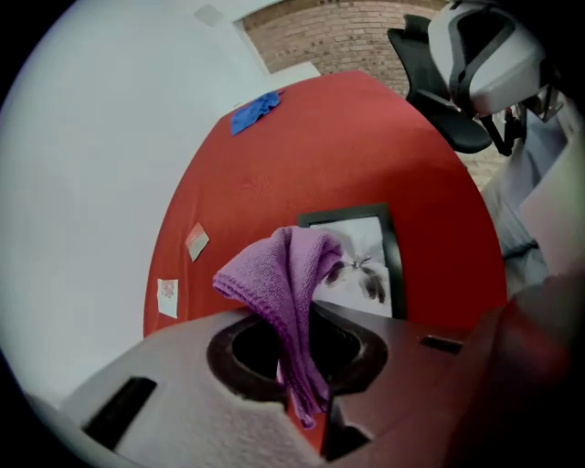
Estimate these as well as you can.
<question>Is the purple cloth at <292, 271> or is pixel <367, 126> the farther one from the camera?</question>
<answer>Pixel <367, 126>.</answer>
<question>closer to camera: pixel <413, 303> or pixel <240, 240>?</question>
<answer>Pixel <413, 303>.</answer>
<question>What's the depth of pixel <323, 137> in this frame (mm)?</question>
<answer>245 mm.</answer>
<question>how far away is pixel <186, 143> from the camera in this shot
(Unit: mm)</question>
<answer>455 mm.</answer>
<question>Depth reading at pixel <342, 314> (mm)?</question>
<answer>72 mm.</answer>
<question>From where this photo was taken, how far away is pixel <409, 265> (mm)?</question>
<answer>123 mm.</answer>
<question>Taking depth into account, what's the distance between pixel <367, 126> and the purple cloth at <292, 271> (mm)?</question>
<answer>310 mm.</answer>
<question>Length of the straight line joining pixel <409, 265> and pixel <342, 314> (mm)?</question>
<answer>111 mm.</answer>
